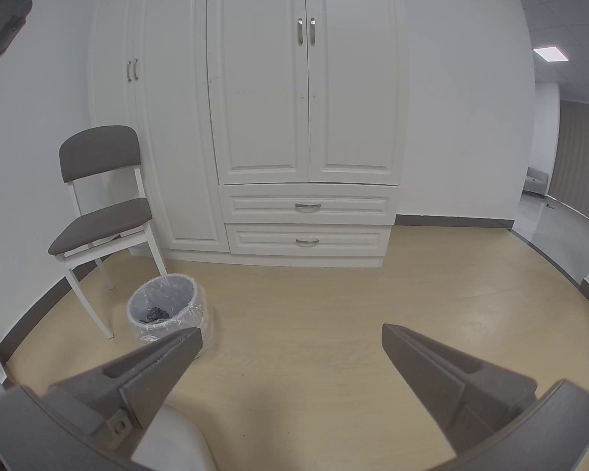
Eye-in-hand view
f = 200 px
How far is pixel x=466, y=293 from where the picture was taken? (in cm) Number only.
78.1
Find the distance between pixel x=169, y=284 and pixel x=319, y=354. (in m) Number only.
0.562
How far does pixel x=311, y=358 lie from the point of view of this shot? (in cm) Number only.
58.8
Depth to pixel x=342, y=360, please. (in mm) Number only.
577
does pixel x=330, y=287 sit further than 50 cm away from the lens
Yes.
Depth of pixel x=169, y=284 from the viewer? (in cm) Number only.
59.0
